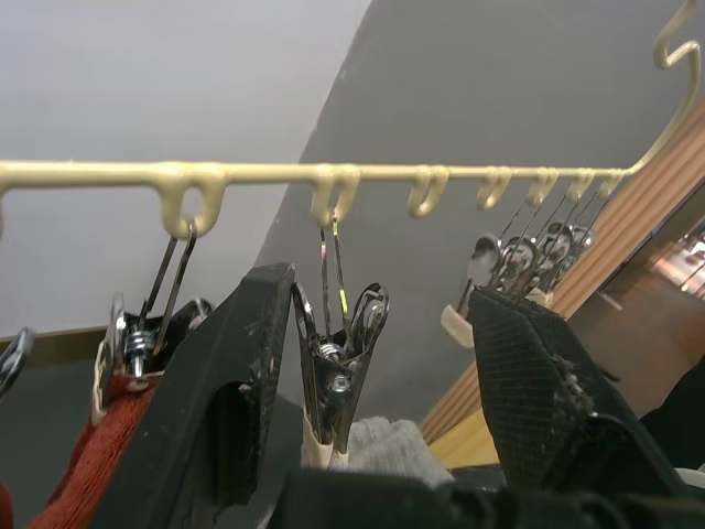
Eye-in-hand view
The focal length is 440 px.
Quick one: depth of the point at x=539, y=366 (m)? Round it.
0.07 metres.
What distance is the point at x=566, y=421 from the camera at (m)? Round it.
0.06 metres.
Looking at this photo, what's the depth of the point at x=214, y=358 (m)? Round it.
0.07 metres.
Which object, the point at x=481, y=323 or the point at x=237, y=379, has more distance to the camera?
The point at x=481, y=323.
